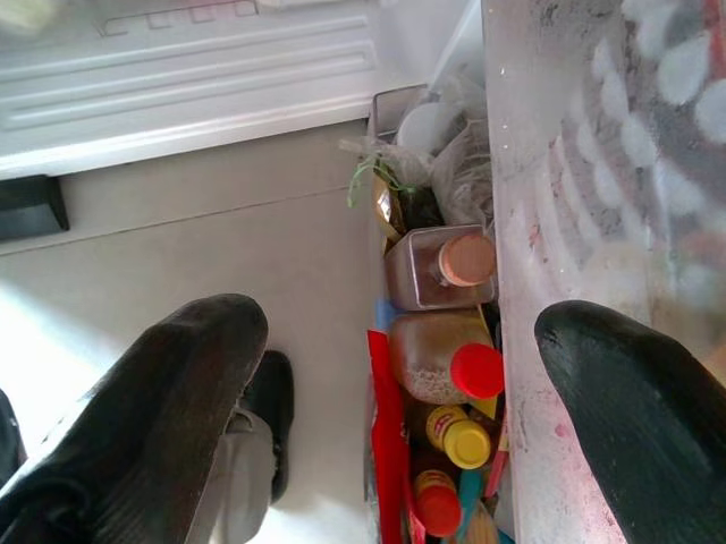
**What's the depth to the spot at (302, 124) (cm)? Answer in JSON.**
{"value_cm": 58.5}

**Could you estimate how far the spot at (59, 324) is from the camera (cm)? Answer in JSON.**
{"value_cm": 59.2}

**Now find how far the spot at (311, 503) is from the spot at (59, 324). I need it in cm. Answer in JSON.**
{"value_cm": 41.3}

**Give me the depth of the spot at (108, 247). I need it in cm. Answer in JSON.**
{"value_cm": 59.9}

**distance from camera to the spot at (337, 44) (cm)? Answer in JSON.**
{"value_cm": 53.4}

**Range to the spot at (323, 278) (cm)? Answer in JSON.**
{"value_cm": 62.1}

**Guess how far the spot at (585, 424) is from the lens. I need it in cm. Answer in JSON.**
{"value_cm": 8.6}

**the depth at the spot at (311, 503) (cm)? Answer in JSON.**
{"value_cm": 61.7}

